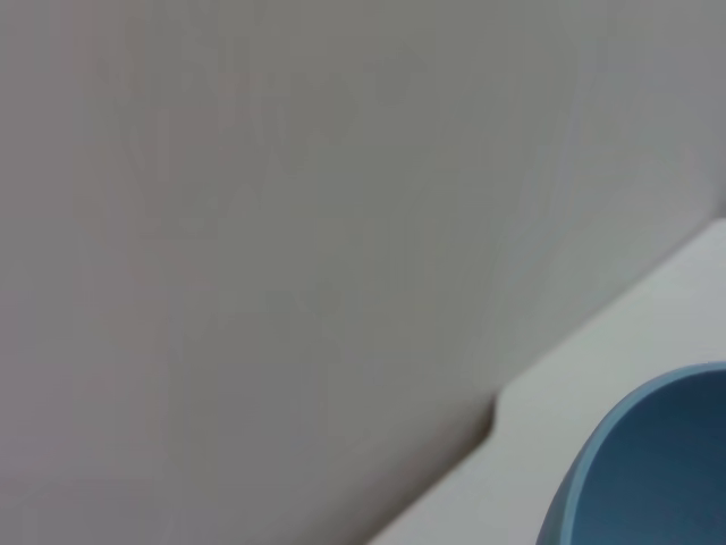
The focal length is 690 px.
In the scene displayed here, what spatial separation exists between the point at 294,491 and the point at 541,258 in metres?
0.224

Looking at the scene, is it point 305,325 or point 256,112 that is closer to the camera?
point 256,112

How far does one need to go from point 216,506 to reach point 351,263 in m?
0.129

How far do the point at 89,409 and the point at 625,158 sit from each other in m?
0.402

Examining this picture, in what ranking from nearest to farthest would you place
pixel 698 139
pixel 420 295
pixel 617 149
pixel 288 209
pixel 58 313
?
pixel 58 313
pixel 288 209
pixel 420 295
pixel 617 149
pixel 698 139

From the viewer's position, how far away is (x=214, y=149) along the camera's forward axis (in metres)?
0.257

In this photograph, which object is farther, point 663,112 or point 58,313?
point 663,112

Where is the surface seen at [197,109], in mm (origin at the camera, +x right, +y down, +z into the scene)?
(-56, -59, 247)

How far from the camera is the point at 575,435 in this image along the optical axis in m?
0.459

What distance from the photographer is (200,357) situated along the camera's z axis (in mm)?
285

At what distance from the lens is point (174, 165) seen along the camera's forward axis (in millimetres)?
247

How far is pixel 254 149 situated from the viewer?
0.269m

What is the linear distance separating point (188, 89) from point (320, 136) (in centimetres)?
6.6

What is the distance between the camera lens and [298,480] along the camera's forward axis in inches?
14.13

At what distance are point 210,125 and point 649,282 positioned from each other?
485mm

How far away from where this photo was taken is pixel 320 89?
0.282 meters

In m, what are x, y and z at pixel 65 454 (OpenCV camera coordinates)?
(-0.107, 0.066, 0.257)

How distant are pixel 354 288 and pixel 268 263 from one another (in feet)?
0.195

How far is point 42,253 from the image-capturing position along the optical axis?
22.5cm

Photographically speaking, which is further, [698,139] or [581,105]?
[698,139]

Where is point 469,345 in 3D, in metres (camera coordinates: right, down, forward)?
(0.071, 0.044, 0.434)

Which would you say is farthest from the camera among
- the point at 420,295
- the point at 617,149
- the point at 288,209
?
the point at 617,149

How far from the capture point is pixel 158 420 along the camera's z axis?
281mm
